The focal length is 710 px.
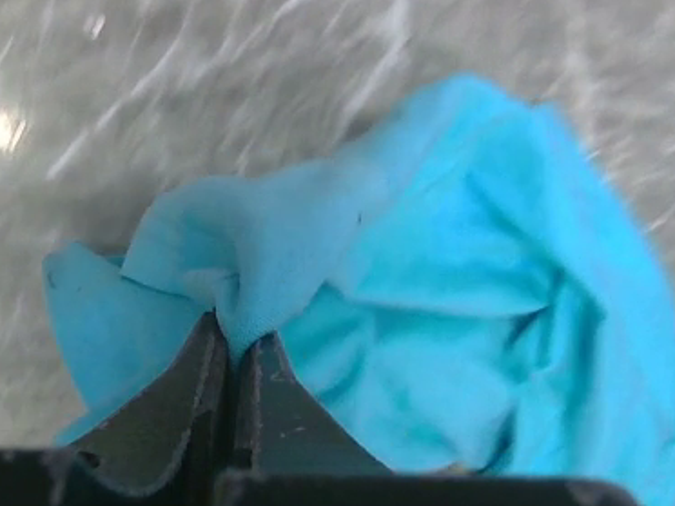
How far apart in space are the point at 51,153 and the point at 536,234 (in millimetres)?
228

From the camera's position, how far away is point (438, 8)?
14.18 inches

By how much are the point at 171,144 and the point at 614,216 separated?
0.239m

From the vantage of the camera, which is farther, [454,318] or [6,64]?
[454,318]

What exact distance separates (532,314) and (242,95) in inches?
7.28

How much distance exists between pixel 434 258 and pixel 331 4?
0.130 meters

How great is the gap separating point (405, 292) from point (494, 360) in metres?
0.069

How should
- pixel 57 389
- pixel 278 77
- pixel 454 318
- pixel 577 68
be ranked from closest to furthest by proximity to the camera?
pixel 57 389
pixel 278 77
pixel 454 318
pixel 577 68

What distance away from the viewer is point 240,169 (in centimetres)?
32.4

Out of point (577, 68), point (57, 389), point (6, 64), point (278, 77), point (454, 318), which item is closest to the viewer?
point (6, 64)

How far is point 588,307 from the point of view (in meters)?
0.381

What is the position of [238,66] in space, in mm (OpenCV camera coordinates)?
(-45, -85, 319)

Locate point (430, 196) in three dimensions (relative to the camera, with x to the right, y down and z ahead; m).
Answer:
(0.043, -0.026, 0.337)

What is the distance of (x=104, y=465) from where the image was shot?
0.072 meters

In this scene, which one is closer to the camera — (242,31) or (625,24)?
(242,31)

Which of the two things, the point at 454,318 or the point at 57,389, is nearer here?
the point at 57,389

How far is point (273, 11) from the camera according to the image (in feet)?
1.061

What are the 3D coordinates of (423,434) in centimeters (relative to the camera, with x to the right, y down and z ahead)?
(4.1, 8.7, 34.7)

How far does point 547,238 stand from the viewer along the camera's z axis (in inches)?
13.98

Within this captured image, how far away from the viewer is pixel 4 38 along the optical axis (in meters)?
0.276

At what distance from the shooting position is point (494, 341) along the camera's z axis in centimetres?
36.7

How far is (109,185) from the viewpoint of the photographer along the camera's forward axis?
300mm

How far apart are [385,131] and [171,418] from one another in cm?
26.2
